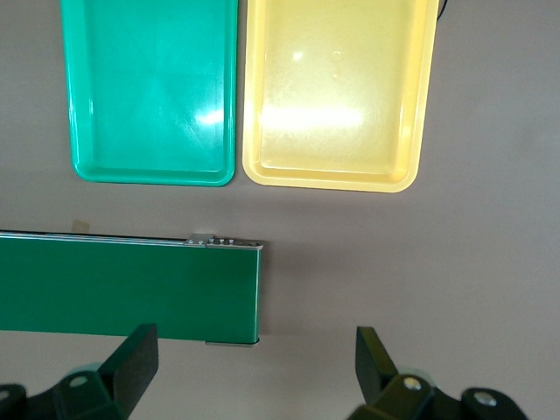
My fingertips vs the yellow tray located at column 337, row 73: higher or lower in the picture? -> Lower.
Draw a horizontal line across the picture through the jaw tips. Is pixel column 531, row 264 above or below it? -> Above.
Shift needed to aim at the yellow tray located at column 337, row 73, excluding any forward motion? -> Right 4 inches / up 9 inches.
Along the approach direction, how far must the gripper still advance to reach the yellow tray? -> 15 inches.
